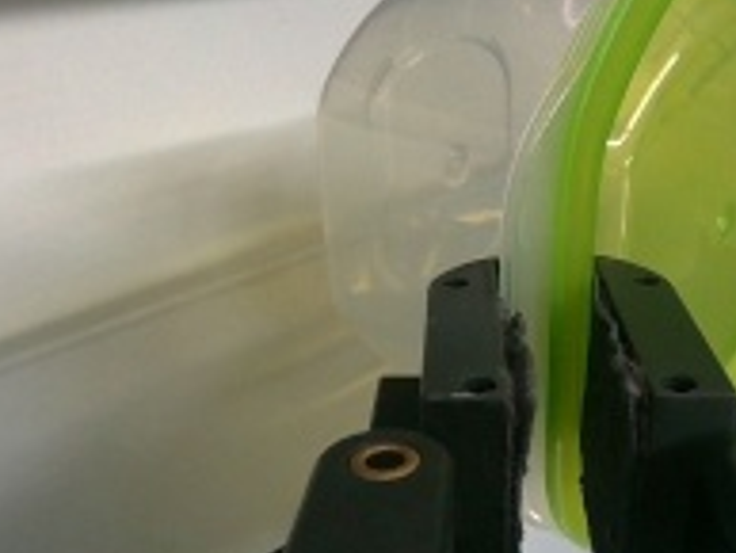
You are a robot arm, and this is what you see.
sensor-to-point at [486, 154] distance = 5.0 inches
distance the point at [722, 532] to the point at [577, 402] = 1.3 inches
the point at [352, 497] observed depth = 2.6 inches
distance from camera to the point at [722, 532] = 2.7 inches
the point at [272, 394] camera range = 7.5 inches
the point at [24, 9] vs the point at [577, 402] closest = The point at [577, 402]
